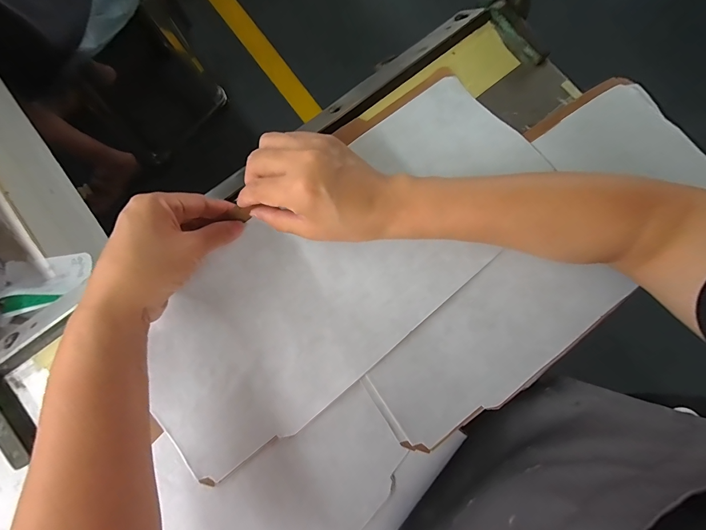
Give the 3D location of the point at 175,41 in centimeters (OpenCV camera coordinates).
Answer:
(-49.7, -62.3, 90.9)

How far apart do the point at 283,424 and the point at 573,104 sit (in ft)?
1.434

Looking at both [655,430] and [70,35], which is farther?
[70,35]

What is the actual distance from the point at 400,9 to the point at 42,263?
6.400 ft

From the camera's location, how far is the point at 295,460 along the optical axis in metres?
0.275

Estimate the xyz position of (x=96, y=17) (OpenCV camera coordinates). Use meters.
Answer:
(-0.528, -0.509, 0.670)

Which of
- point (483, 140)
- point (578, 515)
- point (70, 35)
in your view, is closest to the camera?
point (578, 515)

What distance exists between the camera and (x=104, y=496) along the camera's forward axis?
0.568 ft

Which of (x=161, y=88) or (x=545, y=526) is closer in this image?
(x=545, y=526)

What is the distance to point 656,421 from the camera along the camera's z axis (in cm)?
21.2

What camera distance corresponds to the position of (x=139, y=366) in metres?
0.208

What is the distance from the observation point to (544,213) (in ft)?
0.813

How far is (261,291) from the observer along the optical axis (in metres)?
0.299

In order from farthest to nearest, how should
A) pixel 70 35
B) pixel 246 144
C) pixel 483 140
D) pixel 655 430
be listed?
pixel 246 144 > pixel 70 35 > pixel 483 140 > pixel 655 430

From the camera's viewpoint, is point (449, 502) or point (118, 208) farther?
point (118, 208)

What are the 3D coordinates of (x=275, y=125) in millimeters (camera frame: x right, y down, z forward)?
(-291, -521, 1214)

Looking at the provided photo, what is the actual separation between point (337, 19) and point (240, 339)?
5.547 ft

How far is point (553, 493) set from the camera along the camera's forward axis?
19.2 cm

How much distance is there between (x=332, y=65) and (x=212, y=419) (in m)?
1.726

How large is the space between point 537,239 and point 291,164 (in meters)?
0.196

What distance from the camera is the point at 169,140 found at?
1107 millimetres

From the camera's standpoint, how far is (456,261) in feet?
1.001

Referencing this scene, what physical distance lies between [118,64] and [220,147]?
35.6 centimetres
